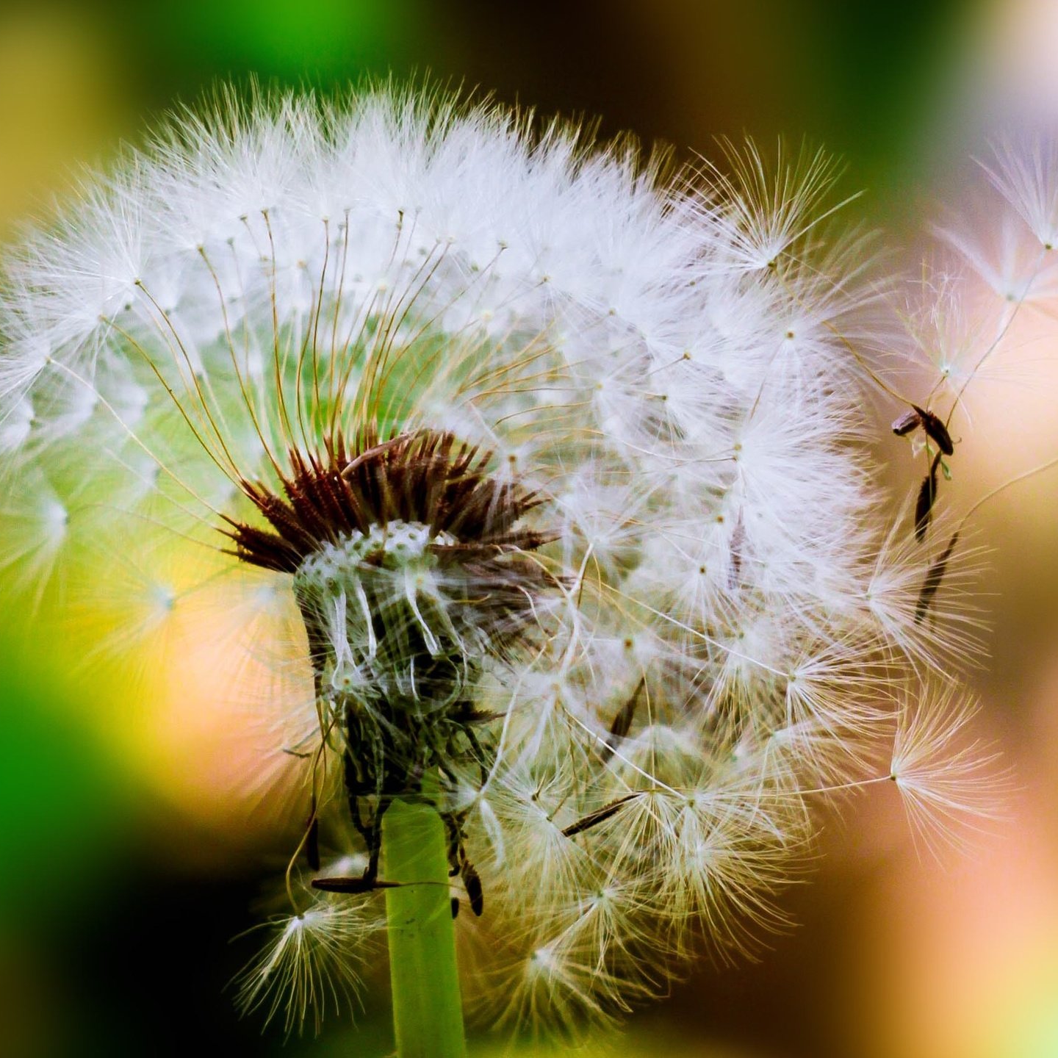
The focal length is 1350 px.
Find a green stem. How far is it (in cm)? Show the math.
Position in the image: (420, 934)
Opposite edges: (409, 801), (431, 1056)
Apparent span = √((431 − 409)² + (1056 − 801)²) = 256 px
Actual span ≈ 1.0 cm
Distance from the camera = focal length × actual span / apparent span = 1350 × 1.0 / 256 = 5.3 cm
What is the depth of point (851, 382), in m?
0.06
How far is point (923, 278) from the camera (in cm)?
6.3
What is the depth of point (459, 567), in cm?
5.0
